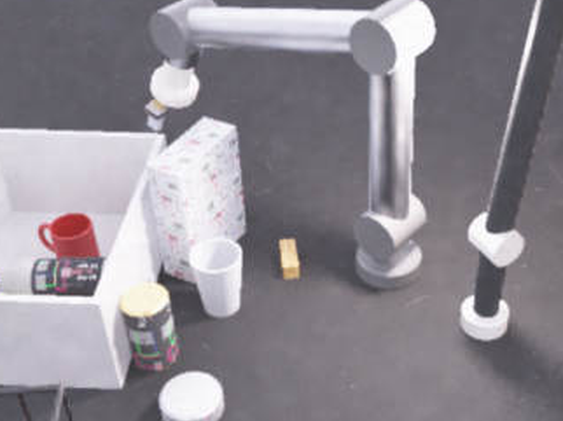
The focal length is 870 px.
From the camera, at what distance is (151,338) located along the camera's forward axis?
123.6cm

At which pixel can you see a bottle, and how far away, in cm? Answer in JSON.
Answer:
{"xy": [49, 276], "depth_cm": 132.5}

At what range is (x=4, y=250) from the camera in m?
1.511

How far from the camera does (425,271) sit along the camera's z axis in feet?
4.663

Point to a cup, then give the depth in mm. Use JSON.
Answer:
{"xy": [217, 283], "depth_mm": 1308}

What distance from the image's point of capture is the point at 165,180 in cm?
131.6

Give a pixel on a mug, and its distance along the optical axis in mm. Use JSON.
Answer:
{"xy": [70, 229], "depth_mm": 1458}

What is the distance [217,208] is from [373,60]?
0.394 meters

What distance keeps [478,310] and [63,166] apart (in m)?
0.738

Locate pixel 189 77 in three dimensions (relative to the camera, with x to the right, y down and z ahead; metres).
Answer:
(-0.156, -0.228, 1.528)

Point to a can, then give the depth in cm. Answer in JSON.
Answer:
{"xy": [191, 402], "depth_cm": 118.8}

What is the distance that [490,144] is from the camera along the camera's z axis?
1.706 meters

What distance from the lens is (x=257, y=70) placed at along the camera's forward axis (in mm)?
1969

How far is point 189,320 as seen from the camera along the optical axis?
1.361 meters

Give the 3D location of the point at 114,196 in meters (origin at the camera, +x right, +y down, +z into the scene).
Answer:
(-0.288, -0.024, 1.548)

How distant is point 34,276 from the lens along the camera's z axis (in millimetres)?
1329
